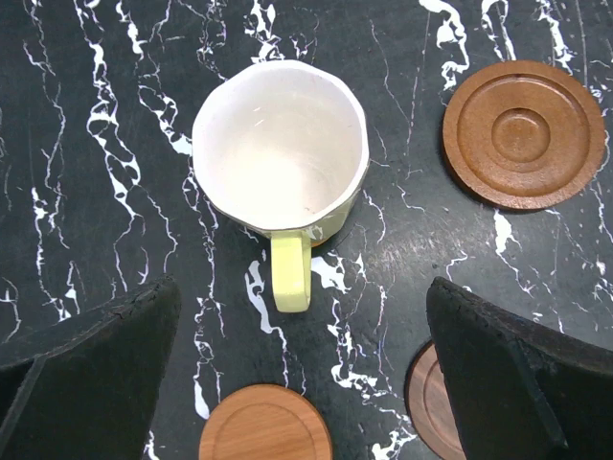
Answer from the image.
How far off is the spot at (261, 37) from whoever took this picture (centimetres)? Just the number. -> 33.1
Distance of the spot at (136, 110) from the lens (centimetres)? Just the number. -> 33.0
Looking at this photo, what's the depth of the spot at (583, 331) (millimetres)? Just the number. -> 271
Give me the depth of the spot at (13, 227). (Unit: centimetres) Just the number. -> 32.4
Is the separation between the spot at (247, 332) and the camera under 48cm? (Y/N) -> Y
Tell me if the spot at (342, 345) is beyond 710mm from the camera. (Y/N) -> N
